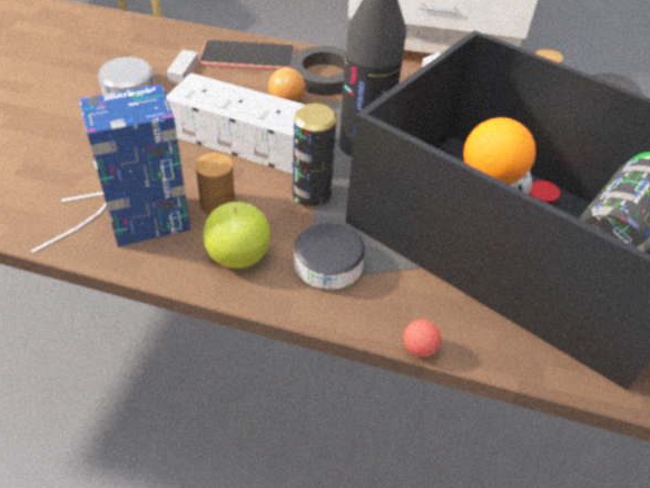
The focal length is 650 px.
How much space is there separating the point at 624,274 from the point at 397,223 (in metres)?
0.262

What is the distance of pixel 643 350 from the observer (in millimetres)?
652

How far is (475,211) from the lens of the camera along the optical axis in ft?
2.276

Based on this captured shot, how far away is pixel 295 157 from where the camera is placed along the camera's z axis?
0.817 metres

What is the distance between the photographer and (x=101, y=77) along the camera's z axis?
1.001 m

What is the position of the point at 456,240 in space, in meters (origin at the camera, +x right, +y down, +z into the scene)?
(0.149, -0.004, 0.736)

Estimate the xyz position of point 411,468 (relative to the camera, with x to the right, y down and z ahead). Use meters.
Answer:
(0.186, 0.486, 1.403)

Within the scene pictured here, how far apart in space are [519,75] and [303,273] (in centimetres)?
39.1

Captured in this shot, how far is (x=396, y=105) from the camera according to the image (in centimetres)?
78.0

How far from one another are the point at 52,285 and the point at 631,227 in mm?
1464

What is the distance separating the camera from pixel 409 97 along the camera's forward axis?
0.797 m

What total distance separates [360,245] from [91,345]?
1.040m

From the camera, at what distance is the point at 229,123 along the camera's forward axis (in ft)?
2.937

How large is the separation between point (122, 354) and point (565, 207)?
110.8cm

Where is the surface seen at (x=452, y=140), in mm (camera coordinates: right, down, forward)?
(191, -154, 979)

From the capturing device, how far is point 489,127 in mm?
739

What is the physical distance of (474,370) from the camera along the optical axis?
2.314 ft
